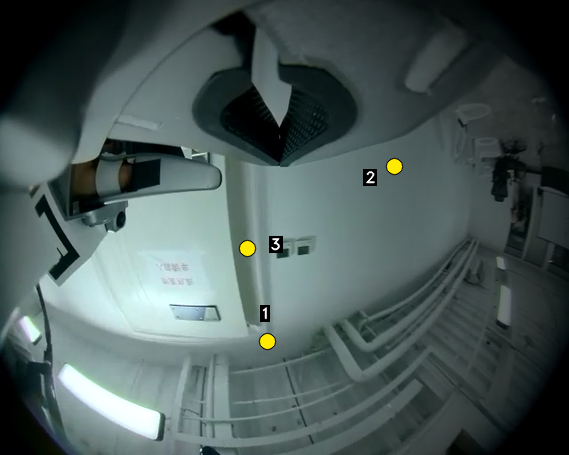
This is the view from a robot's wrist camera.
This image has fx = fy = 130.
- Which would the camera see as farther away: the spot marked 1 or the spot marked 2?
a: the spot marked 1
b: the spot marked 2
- a
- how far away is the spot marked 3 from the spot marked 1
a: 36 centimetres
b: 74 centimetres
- b
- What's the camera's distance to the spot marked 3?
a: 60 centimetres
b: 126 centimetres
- a
